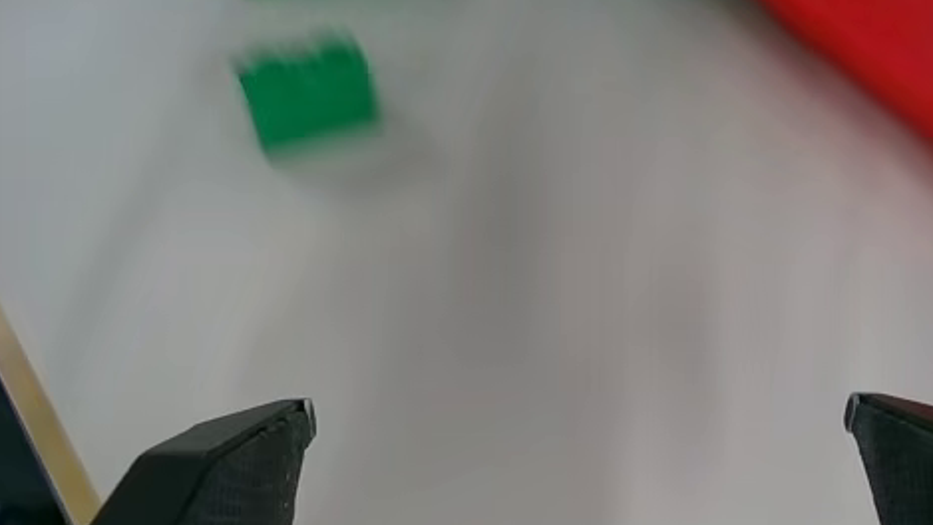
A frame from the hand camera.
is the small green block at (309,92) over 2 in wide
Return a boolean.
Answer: False
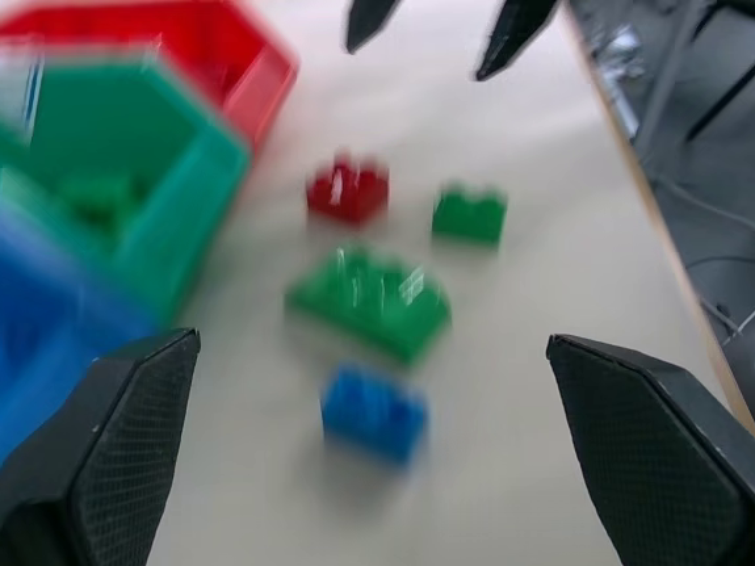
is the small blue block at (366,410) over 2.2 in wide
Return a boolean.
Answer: False
